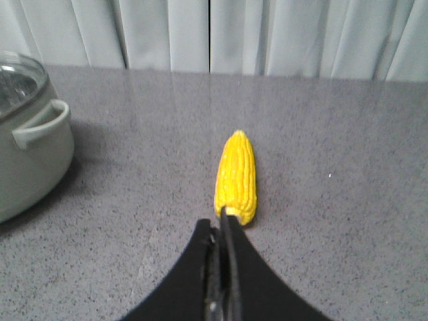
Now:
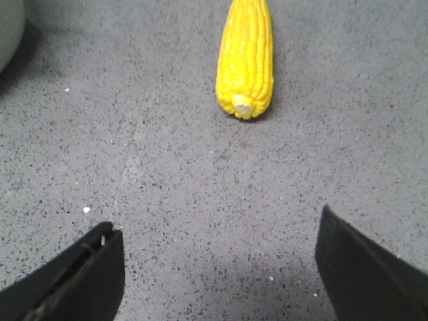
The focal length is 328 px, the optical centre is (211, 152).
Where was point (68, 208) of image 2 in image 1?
[94, 298]
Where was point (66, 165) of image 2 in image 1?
[94, 263]
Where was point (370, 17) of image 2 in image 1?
[328, 154]
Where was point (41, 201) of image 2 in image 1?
[72, 292]
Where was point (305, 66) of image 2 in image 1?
[281, 188]
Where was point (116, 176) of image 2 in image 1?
[134, 272]
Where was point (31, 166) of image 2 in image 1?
[66, 263]
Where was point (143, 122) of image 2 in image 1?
[157, 229]
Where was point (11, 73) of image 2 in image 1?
[57, 192]
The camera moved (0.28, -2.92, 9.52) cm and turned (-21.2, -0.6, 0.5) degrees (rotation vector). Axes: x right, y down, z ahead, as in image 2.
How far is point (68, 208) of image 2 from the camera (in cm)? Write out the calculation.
In image 1: (94, 298)
Lens distortion: small
With the camera's turn undone = (94, 298) rotated by (21.2, 0.6, -0.5) degrees = (108, 169)
Shift in x = 108 − 68 = 40 px
Pixels from centre = 108 − 211 = -103 px
Depth = (focal length × move right − pixels from centre × move ahead) ÷ shift = (328 × 0.28 − (-103) × 9.52) ÷ 40 = (91.84 − (-980.56)) ÷ 40 = 1072.4 ÷ 40 = 26.8 cm
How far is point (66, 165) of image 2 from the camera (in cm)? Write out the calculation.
In image 1: (94, 263)
Lens distortion: small
With the camera's turn undone = (94, 263) rotated by (21.2, 0.6, -0.5) degrees = (104, 138)
Shift in x = 104 − 66 = 38 px
Pixels from centre = 104 − 211 = -107 px
Depth = (focal length × move right − pixels from centre × move ahead) ÷ shift = (328 × 0.28 − (-107) × 9.52) ÷ 38 = (91.84 − (-1018.64)) ÷ 38 = 1110.48 ÷ 38 = 29.2 cm
